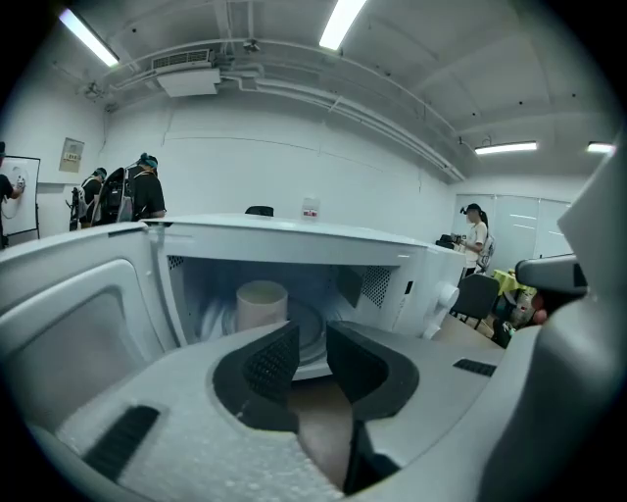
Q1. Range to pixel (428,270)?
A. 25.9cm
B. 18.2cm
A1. B

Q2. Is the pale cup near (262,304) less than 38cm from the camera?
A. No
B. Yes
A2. B

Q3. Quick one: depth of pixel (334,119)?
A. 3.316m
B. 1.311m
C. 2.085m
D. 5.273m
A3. C

